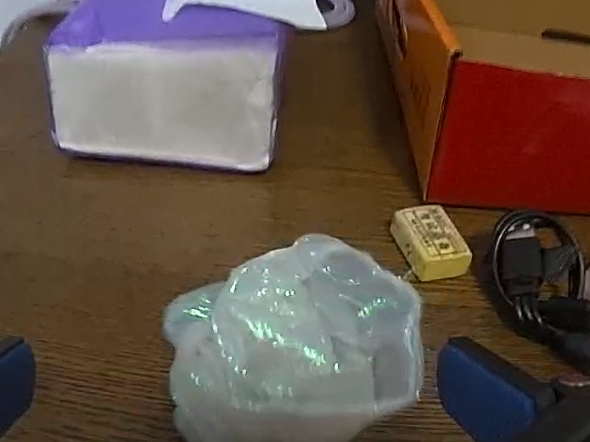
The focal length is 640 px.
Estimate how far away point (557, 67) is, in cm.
40.3
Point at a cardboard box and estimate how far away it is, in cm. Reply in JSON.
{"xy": [554, 82], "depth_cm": 22.3}
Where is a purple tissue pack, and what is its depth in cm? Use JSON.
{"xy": [139, 86], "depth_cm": 26.8}
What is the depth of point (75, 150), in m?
0.29
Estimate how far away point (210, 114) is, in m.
0.27
